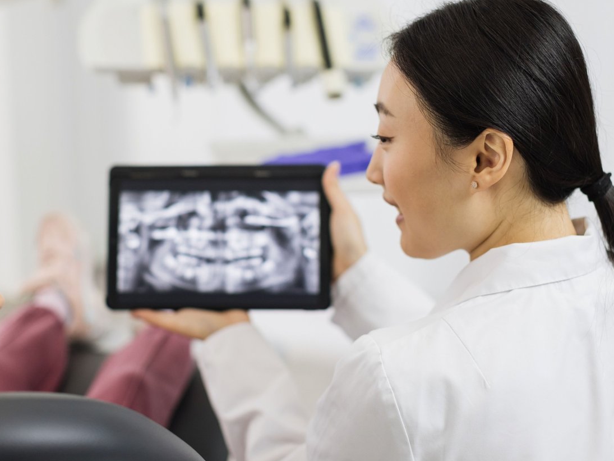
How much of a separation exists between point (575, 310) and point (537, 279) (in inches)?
2.0

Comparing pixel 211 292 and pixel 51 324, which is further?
pixel 51 324

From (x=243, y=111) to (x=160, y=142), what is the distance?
1.08 feet

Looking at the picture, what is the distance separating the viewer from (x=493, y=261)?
0.80 metres

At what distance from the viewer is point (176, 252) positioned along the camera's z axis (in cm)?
113

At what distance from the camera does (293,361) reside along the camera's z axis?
6.80 feet

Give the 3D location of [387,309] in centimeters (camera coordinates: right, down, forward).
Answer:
(13, 13, 115)

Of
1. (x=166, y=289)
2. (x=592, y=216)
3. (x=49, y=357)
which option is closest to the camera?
(x=592, y=216)

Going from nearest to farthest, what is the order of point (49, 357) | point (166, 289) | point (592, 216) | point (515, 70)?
point (515, 70) → point (592, 216) → point (166, 289) → point (49, 357)

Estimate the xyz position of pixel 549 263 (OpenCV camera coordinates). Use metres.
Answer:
(0.26, 0.03, 0.78)

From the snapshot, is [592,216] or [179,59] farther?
[179,59]

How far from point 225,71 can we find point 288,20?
5.7 inches

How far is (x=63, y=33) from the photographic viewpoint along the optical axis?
249cm

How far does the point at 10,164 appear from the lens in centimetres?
255

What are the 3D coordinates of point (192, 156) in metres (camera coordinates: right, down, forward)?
(-0.41, -0.26, 2.47)

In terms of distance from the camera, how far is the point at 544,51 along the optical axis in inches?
30.1

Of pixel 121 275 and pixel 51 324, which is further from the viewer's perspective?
pixel 51 324

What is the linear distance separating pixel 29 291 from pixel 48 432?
5.01 feet

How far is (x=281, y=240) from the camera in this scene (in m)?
1.14

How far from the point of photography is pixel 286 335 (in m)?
2.30

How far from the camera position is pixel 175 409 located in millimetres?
1489

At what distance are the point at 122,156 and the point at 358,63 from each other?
150cm

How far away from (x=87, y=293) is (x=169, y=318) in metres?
0.89
